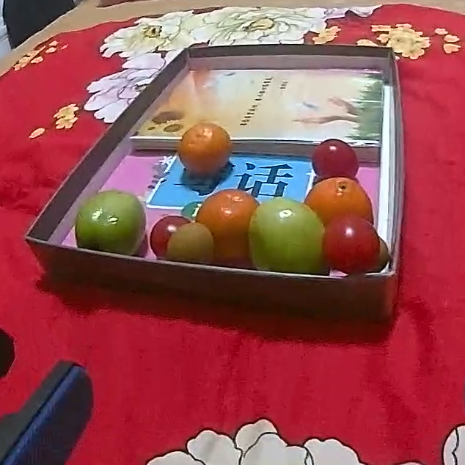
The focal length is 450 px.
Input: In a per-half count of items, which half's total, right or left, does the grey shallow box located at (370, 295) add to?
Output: right
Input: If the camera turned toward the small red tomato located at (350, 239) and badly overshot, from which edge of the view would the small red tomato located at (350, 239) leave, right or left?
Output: left
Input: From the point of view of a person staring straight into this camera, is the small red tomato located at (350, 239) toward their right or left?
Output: left
